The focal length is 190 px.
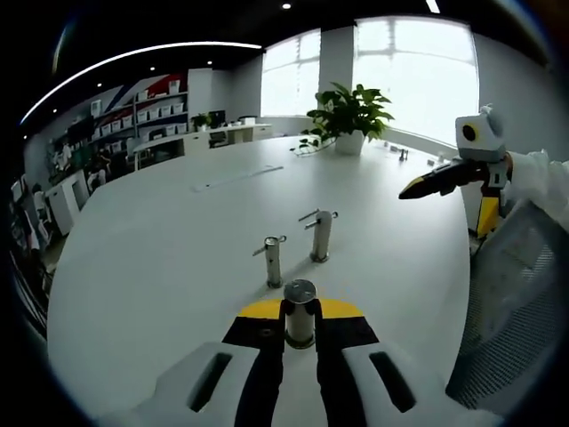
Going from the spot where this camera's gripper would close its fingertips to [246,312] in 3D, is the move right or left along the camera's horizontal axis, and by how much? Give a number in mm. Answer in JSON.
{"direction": "left", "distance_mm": 30}

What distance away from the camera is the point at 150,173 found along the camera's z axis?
2.017 feet

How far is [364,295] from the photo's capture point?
193mm

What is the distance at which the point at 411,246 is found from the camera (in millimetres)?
266

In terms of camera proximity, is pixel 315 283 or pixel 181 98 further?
pixel 181 98

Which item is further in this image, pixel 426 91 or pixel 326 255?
pixel 426 91

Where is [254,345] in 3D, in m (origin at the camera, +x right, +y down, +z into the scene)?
(-0.017, 0.052, 0.062)

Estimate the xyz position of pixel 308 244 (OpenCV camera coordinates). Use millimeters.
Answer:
(17, 37, 272)

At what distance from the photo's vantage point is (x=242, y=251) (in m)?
0.253

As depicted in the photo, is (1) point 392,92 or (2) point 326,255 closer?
(2) point 326,255

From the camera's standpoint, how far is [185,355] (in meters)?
0.117

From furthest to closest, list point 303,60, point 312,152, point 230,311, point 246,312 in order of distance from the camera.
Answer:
point 303,60, point 312,152, point 230,311, point 246,312

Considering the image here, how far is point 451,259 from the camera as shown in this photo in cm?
23.4

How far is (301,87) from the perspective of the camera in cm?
288.3

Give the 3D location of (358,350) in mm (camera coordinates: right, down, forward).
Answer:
(23, 48, 53)

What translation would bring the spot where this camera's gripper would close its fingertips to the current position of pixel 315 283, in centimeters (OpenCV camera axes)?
(1.8, 1.7, 9.4)

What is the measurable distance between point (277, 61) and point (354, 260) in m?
4.398

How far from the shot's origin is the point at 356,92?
0.707m

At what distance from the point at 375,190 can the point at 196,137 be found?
284.5 cm

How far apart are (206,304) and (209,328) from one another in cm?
3.1

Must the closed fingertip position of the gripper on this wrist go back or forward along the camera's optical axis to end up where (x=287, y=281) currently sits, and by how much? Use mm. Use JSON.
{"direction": "forward", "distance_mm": 96}

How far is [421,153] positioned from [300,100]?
2557 millimetres

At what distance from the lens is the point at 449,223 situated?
333 millimetres

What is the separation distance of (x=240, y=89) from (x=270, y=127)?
7.886 ft

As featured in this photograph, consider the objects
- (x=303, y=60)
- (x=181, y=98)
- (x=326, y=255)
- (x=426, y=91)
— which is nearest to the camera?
(x=326, y=255)

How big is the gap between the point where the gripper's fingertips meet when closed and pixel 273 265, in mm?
75

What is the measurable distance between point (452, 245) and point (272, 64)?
14.906 ft
